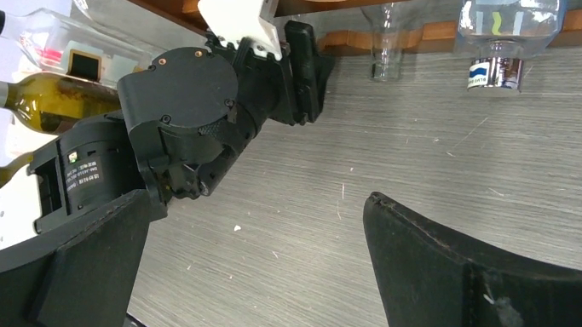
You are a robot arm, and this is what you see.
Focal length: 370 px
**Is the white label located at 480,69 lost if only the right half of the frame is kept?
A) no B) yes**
A

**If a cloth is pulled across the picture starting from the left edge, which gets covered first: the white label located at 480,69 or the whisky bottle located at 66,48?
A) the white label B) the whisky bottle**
B

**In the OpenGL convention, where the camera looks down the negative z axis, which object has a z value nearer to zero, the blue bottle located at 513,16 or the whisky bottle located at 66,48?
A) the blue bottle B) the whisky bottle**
A

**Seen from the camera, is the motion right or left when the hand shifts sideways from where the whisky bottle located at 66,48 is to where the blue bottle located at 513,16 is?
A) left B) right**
B

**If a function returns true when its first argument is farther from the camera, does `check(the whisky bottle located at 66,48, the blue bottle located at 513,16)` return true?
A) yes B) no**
A

